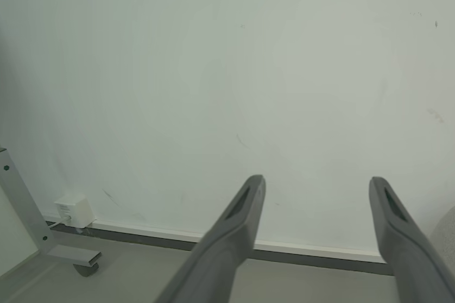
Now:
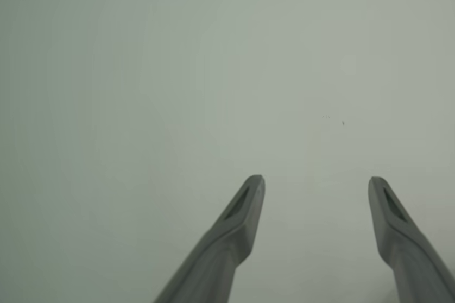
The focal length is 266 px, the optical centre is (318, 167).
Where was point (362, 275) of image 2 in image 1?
[410, 195]
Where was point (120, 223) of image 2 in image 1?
[182, 114]
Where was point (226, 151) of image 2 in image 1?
[293, 48]
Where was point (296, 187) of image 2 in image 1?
[361, 96]
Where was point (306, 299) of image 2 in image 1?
[350, 209]
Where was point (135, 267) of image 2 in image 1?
[194, 159]
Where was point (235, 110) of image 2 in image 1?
[308, 0]
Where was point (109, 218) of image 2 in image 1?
[171, 108]
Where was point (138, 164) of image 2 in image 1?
[202, 53]
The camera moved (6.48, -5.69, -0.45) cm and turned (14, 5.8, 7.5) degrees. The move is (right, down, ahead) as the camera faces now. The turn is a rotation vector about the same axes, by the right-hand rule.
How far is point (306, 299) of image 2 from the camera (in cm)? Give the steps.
Match in image 1: (350, 209)
Lens distortion: small
Without the rotation = (350, 209) rotated by (-14, -5.8, -7.5) degrees = (334, 276)
Disparity in x = 334 - 306 = 28 px
Pixels from centre = 334 - 318 = 16 px
Depth = (focal length * move right - pixels from centre * move ahead) / disparity = (266 * 6.48 - 16 * (-0.45)) / 28 = (1723.68 - (-7.2)) / 28 = 1730.88 / 28 = 61.8 cm
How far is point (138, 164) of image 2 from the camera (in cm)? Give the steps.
Match in image 1: (202, 53)
Lens distortion: small
Without the rotation = (202, 53) rotated by (-14, -5.8, -7.5) degrees = (167, 137)
Disparity in x = 167 - 138 = 29 px
Pixels from centre = 167 - 318 = -151 px
Depth = (focal length * move right - pixels from centre * move ahead) / disparity = (266 * 6.48 - (-151) * (-0.45)) / 29 = (1723.68 - 67.95) / 29 = 1655.73 / 29 = 57.1 cm
